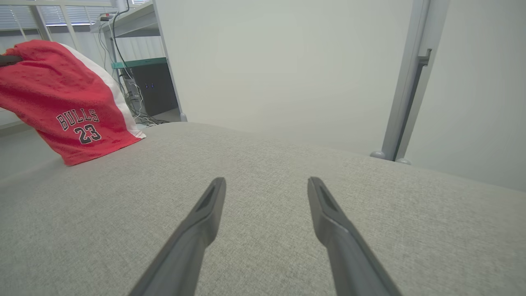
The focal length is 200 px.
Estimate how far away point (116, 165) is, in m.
0.317
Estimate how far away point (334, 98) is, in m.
0.594
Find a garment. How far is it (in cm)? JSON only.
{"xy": [61, 90], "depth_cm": 31.8}
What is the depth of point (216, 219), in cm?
8.5
